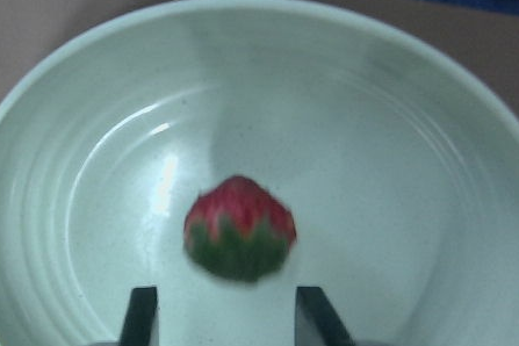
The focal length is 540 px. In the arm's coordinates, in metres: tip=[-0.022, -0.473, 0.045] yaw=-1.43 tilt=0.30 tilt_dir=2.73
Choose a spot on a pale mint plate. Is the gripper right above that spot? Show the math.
Pale mint plate: pixel (413, 184)
Where the gripper would land: (235, 276)
Offset right in the picture ≈ 0.054 m
Offset up in the picture ≈ 0.030 m
Picture right, in the arm's axes = (cos(yaw), sin(yaw)) = (cos(-1.43), sin(-1.43)) = (0.140, -0.990)
Picture up, in the arm's axes = (-sin(yaw), cos(yaw)) = (0.990, 0.140)
Move = offset right · picture right + offset up · picture up = 0.054 · (0.140, -0.990) + 0.030 · (0.990, 0.140) = (0.037, -0.049) m
Target = tip + move = (-0.022, -0.473) + (0.037, -0.049) = (0.015, -0.522) m
Length of the move = √(0.037² + (-0.049)²) = 0.061 m
Lined up (within 0.02 m)? 0.061 ≥ 0.02, so no
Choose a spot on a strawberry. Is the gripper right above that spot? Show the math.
Strawberry: pixel (240, 232)
Where the gripper would land: (235, 276)
Offset right in the picture ≈ 0.001 m
Offset up in the picture ≈ 0.017 m
Picture right, in the arm's axes = (cos(yaw), sin(yaw)) = (cos(-1.43), sin(-1.43)) = (0.140, -0.990)
Picture up, in the arm's axes = (-sin(yaw), cos(yaw)) = (0.990, 0.140)
Move = offset right · picture right + offset up · picture up = 0.001 · (0.140, -0.990) + 0.017 · (0.990, 0.140) = (0.017, 0.001) m
Target = tip + move = (-0.022, -0.473) + (0.017, 0.001) = (-0.005, -0.472) m
Length of the move = √(0.017² + 0.001²) = 0.017 m
Lined up (within 0.02 m)? 0.017 < 0.02, so yes
